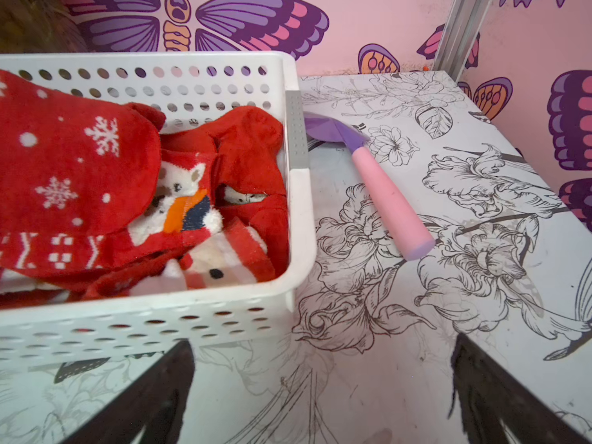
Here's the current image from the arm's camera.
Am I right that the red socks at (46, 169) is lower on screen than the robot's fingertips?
No.
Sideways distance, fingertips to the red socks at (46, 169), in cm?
Just about 14.5cm to the left.
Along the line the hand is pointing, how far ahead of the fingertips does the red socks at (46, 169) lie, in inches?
Something like 2.6in.
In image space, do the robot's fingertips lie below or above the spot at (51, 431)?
In the picture, the robot's fingertips are above the spot at (51, 431).
